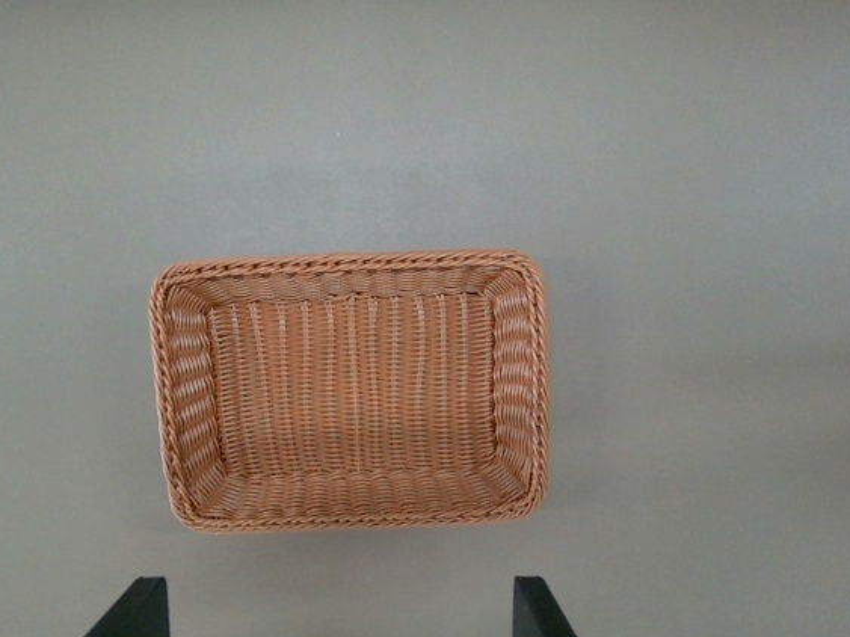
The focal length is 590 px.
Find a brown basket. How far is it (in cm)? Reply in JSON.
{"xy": [341, 391], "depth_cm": 57.2}
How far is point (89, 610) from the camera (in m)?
0.600
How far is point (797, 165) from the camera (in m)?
0.554
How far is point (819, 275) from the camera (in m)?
0.568
